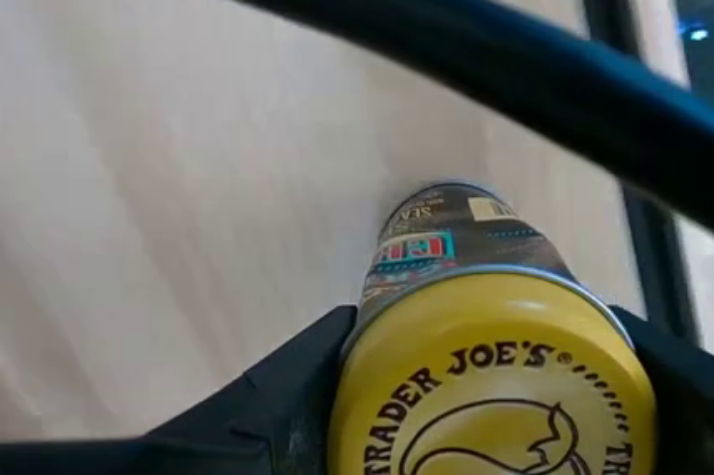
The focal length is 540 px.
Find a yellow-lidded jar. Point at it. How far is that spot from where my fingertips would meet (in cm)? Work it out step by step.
Where the fingertips would meet: pixel (476, 330), depth ≈ 10.9 cm
Yellow-lidded jar: pixel (479, 383), depth ≈ 7.7 cm
Ahead = object depth - fingertip depth = 7.7 - 10.9 = -3.2 cm
Right of the fingertips ≈ -0.3 cm
Down from the fingertips ≈ 0.2 cm
Total distance = √(ahead² + right² + down²) = √((-3.2)² + (-0.3)² + 0.2²) = 3.2 cm
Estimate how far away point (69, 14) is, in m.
0.160
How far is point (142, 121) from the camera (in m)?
0.171
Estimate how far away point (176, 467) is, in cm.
4.3
